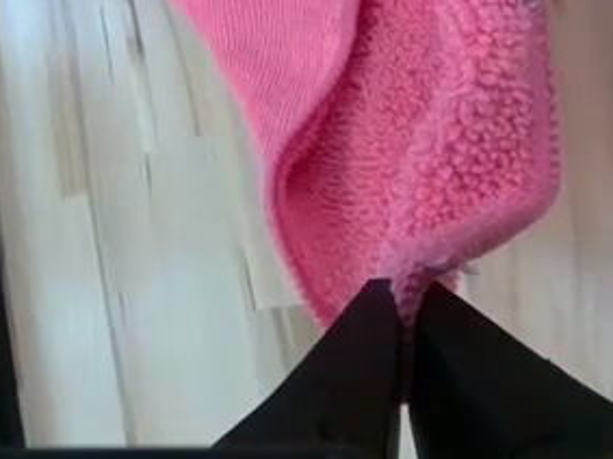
**Question:** What's the camera depth reading for point (503,382)?
**Answer:** About 71 millimetres.

**Question:** point (471,353) further than 50 millimetres from cam
**Answer:** Yes.

**Question:** Estimate how far from the lens point (497,345) is.
**Answer:** About 79 millimetres.

**Question:** Estimate how far from the lens point (438,293) is.
**Answer:** About 98 millimetres.

**Question:** farther from camera: point (351,37) than point (538,425)?
**Answer:** Yes.

**Question:** Has point (226,418) got more than 430 millimetres of space between it and the camera?
**Answer:** No.

**Question:** how far is it point (471,353) to point (497,345)
**Answer:** About 4 millimetres.

